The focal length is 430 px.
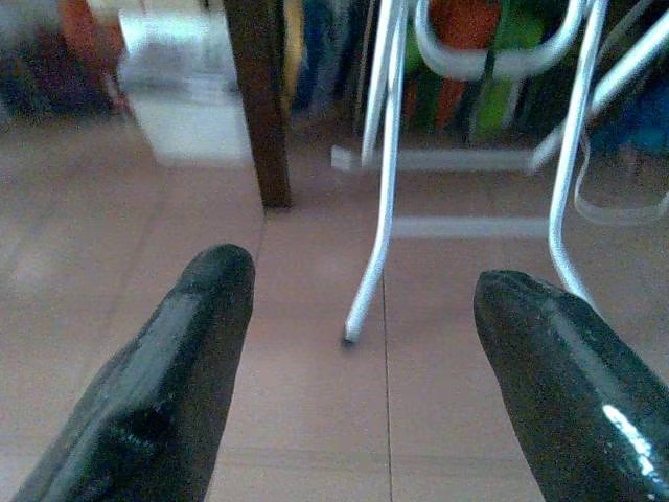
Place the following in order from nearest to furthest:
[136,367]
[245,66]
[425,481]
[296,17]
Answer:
[136,367], [425,481], [245,66], [296,17]

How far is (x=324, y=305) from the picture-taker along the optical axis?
0.908m

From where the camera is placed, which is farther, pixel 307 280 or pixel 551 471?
pixel 307 280

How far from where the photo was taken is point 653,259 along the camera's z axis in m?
0.952

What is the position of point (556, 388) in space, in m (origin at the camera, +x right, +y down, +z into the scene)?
(0.035, 0.023, 0.068)

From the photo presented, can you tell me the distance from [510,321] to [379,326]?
0.802 metres

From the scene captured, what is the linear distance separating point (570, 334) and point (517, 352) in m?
0.014

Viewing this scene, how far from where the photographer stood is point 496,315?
9.3cm

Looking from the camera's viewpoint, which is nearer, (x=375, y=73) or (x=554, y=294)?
(x=554, y=294)

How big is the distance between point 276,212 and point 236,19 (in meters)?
0.444

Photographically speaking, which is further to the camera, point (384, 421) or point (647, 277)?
point (647, 277)

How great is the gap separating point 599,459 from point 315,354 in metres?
0.810

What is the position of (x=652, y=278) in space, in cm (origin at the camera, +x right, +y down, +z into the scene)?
(68.8, 6.8, 92.0)

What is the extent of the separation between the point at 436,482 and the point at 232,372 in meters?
0.727

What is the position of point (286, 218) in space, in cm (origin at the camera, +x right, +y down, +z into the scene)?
(-12.5, -7.4, 106.7)

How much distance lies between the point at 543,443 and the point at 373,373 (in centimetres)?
77.2

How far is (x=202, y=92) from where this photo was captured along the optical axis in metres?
1.055

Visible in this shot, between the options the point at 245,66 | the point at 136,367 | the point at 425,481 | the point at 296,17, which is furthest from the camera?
the point at 296,17

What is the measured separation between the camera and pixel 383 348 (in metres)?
0.844

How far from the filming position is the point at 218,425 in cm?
7.8

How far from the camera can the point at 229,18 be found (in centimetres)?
79.3

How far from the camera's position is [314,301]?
914 mm

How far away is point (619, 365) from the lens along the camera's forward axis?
0.203ft
